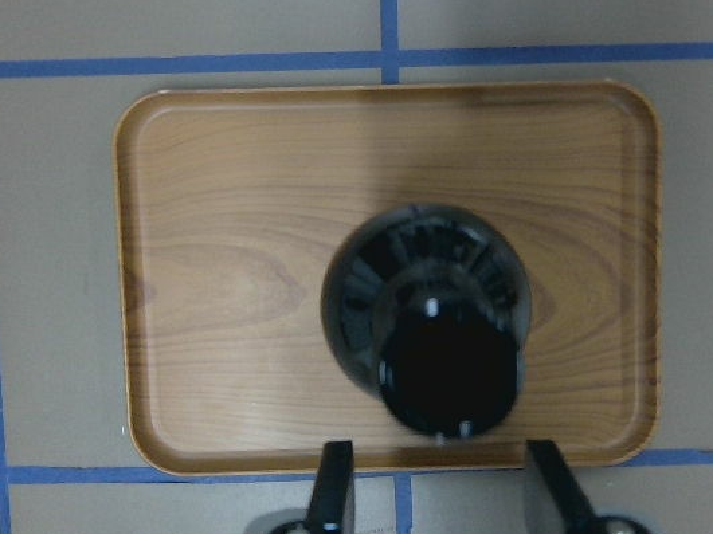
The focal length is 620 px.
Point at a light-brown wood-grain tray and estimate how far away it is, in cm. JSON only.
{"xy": [245, 185], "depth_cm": 36.3}
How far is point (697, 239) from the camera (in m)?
0.37
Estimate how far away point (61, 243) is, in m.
0.37
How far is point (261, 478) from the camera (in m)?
0.38
